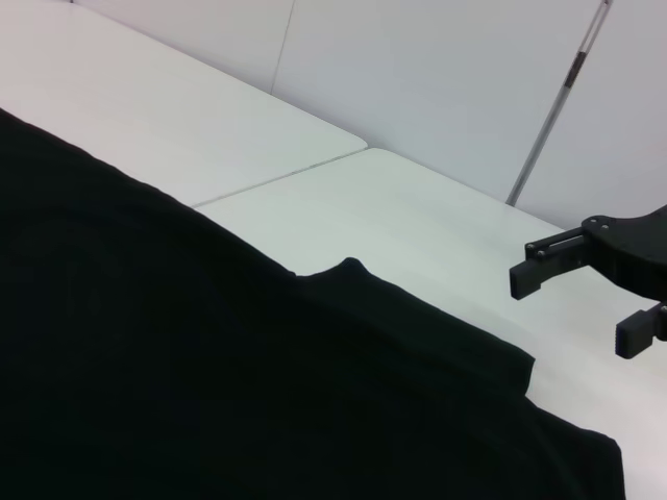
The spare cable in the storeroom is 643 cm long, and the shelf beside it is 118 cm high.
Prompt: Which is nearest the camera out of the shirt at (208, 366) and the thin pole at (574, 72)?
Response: Looks like the shirt.

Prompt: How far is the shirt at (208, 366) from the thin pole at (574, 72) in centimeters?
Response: 58.2 cm or so.

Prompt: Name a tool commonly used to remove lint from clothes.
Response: A lint roller

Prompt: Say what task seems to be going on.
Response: Handling a piece of cloth

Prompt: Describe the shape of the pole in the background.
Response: It is long, thin and straight.

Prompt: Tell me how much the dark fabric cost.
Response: I can't tell the fabric's price from the photo.

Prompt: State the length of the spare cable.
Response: 643 cm

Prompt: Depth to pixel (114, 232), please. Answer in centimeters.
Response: 46.4 cm or so.

